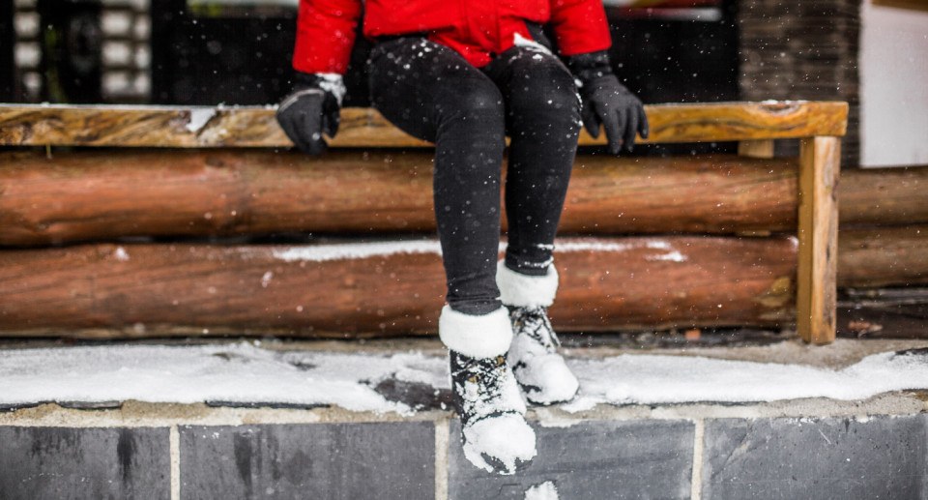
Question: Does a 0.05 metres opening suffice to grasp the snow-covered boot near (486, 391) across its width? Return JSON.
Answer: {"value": false}

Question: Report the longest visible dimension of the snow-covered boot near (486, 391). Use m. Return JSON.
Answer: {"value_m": 0.304}

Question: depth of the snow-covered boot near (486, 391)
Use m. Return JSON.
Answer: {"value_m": 1.213}

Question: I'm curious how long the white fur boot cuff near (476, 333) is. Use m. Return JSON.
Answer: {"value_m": 0.138}

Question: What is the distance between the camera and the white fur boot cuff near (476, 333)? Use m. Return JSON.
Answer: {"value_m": 1.181}

